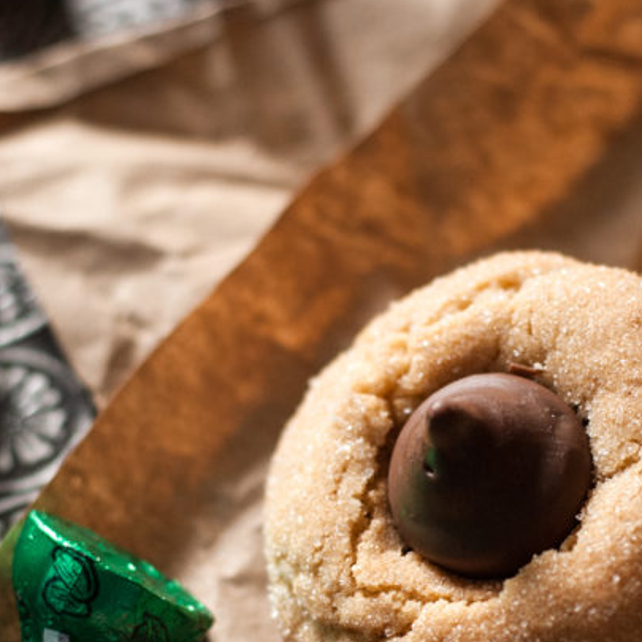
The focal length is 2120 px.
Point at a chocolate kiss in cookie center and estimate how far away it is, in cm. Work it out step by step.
Position in the image: (489, 473)
Edge pixels: (409, 546), (568, 403)
Apparent size = √((568 - 409)² + (546 - 403)²) = 214 px
Real size ≈ 2.2 cm
Distance from the camera = focal length · real size / apparent size = 2120 · 2.2 / 214 = 21.8 cm
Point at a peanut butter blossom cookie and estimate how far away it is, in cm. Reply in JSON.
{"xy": [522, 511], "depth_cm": 21.9}
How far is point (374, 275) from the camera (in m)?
0.271
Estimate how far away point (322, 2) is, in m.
0.295
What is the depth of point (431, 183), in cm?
27.5
